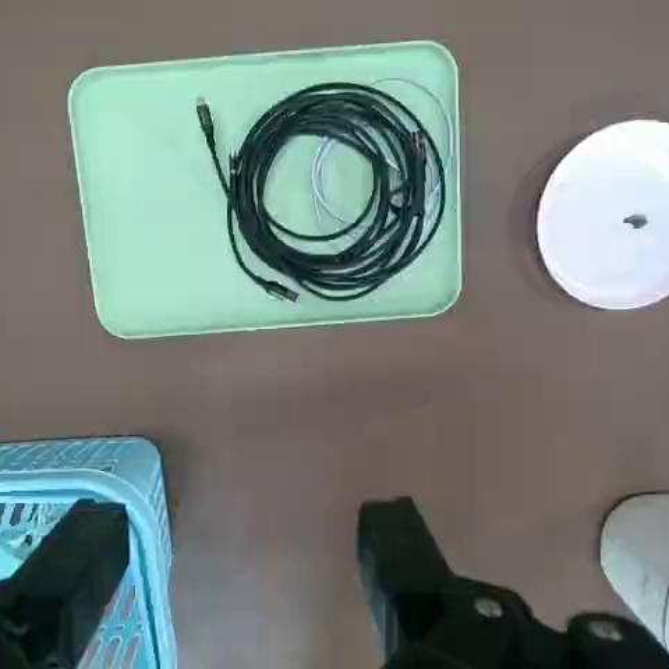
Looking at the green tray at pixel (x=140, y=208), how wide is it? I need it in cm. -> My estimate is 26.9 centimetres.
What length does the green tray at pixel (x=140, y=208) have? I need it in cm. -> 38.2 centimetres or so.
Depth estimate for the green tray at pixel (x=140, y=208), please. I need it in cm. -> That's 54.7 centimetres.
